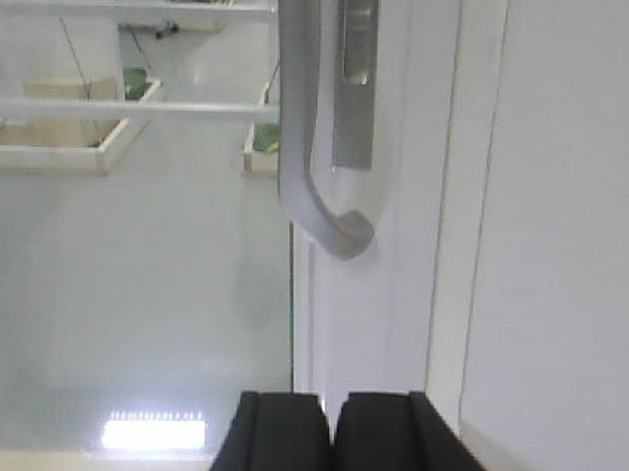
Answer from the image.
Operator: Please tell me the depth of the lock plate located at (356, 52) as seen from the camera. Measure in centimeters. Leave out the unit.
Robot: 48.1
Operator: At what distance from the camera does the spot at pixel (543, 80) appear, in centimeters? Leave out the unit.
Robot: 50.9
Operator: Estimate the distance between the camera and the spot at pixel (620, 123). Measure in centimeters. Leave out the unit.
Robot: 51.9
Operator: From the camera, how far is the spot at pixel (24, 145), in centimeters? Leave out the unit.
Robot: 52.0
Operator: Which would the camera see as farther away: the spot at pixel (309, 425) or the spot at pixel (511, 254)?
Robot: spot at pixel (511, 254)
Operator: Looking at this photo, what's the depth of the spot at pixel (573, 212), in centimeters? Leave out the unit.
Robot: 55.2
